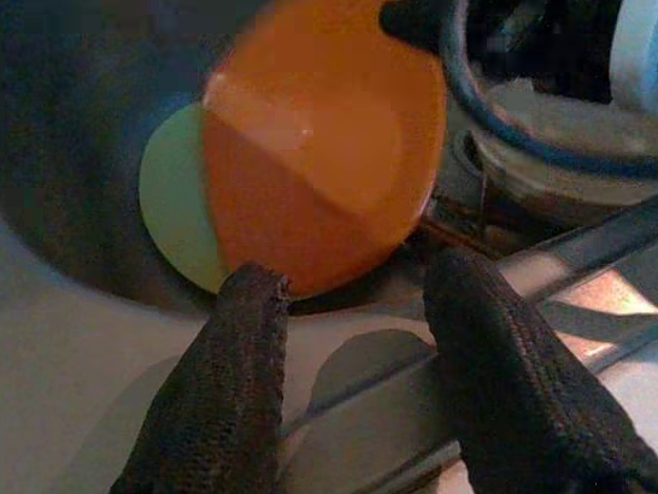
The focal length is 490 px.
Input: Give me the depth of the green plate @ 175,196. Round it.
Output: about 37 centimetres
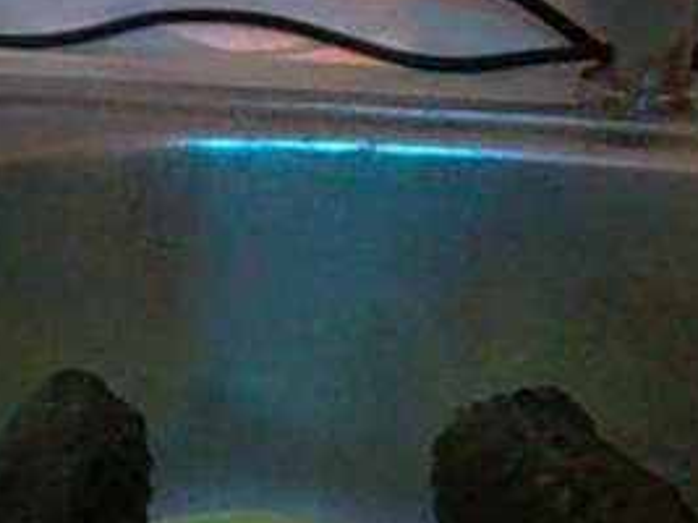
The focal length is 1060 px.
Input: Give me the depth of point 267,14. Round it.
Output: about 42 centimetres
